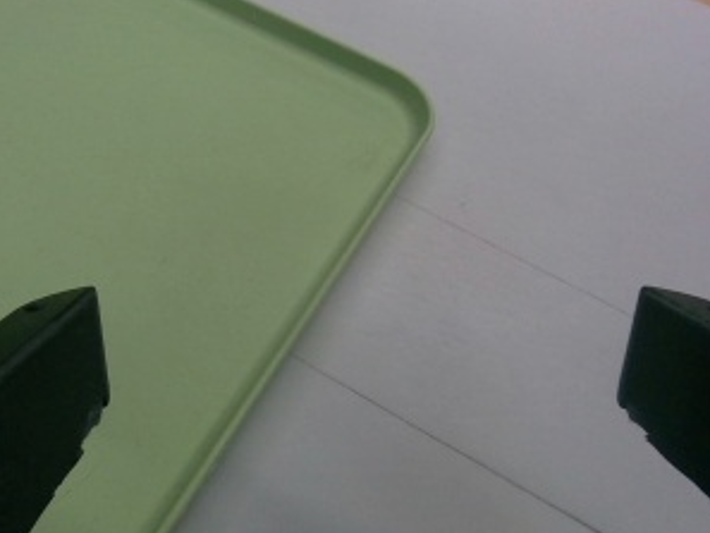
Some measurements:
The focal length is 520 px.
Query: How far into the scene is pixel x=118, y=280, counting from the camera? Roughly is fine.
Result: Relative to the camera, pixel x=118, y=280 sits at a depth of 20cm.
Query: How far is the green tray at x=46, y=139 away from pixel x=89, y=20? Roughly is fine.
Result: The distance of the green tray at x=46, y=139 from pixel x=89, y=20 is about 9cm.
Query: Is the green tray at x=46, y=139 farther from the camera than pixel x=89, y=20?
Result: No.
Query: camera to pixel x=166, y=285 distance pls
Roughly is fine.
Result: The scene depth at pixel x=166, y=285 is 20cm.
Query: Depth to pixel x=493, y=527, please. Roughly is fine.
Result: The estimated depth of pixel x=493, y=527 from the camera is 19cm.
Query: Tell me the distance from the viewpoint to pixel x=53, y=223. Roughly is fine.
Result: The camera sees pixel x=53, y=223 at a depth of 21cm.
